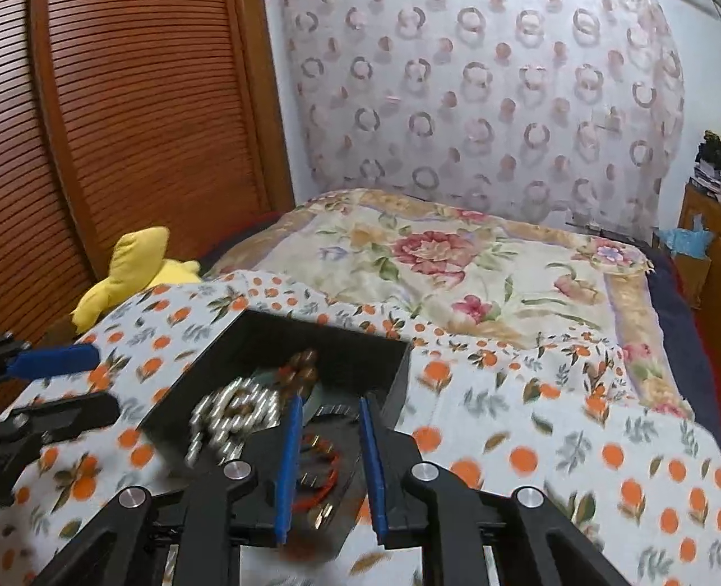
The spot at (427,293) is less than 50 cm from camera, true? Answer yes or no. No.
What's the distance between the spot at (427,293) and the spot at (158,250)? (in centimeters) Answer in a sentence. I'd say 61.2 cm.
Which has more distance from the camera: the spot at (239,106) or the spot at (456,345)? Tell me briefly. The spot at (239,106), by depth.
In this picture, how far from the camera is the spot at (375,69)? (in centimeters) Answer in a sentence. The camera is 168.9 cm from the spot at (375,69).
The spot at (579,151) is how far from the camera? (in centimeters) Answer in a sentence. Its depth is about 147.6 cm.
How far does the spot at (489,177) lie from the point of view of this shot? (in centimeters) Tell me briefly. 179.3 cm, roughly.
